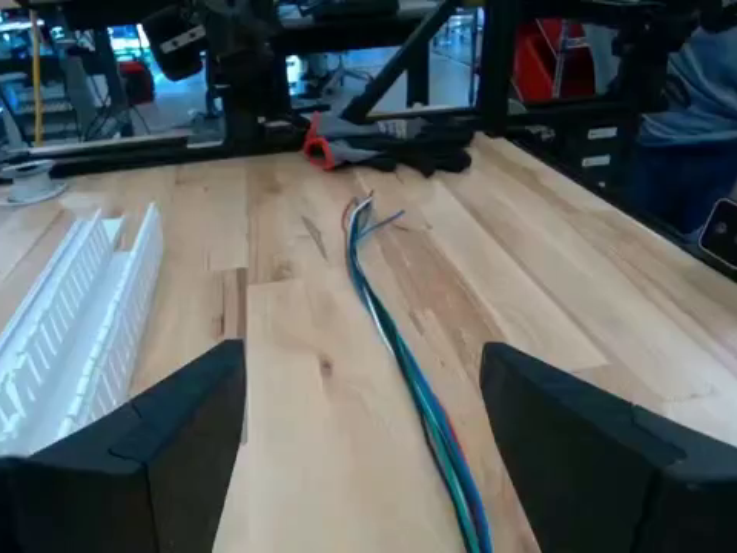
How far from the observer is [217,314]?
14.74 inches

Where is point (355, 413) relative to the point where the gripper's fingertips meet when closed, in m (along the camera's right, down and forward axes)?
(-0.009, 0.061, 0.182)

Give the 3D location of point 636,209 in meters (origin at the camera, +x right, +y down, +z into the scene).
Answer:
(0.260, -0.065, 0.508)

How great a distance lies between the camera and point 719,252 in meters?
0.401

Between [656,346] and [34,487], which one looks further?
[656,346]

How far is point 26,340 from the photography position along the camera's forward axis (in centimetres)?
27.9

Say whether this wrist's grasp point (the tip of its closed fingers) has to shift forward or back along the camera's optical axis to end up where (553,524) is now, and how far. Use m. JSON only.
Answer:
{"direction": "back", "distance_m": 0.026}

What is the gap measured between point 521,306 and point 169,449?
1.130ft

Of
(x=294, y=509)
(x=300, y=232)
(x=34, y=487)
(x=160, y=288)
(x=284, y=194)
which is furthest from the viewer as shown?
(x=284, y=194)

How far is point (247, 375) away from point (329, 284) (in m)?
0.113

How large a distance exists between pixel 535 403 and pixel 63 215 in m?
0.585

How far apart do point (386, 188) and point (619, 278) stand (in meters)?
0.260

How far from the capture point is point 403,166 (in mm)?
628

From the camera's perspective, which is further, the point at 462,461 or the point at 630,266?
the point at 630,266

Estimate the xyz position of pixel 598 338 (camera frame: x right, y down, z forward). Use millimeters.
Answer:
(153, 42, 346)

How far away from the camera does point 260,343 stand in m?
0.346

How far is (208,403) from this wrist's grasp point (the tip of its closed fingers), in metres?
0.043

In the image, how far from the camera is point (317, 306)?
380 millimetres

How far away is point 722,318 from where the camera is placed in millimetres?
361

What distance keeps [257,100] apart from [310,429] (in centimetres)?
52.7

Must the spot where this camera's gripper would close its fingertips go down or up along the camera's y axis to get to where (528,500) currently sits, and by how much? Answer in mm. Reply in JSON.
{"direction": "down", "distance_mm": 20}

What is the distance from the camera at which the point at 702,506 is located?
56 millimetres

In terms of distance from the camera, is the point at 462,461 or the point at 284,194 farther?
the point at 284,194

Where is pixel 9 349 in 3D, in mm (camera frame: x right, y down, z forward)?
(-263, 53, 340)

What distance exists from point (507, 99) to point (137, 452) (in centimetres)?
73.7

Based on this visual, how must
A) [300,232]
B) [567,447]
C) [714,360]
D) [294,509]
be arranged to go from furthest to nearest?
[300,232], [714,360], [294,509], [567,447]

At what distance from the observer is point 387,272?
0.419 metres
